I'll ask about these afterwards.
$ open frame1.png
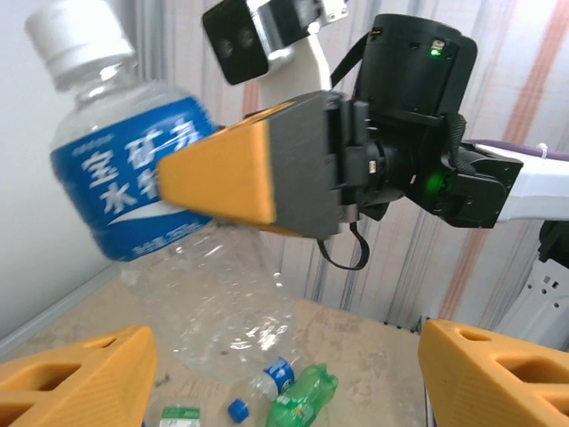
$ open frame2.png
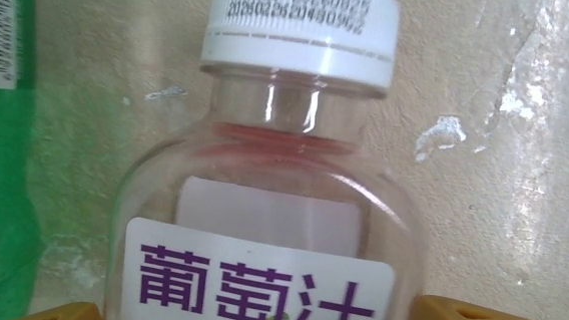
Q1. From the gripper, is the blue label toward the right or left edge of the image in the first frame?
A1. Left.

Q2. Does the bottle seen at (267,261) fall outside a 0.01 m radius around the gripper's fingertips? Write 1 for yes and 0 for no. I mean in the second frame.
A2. 1

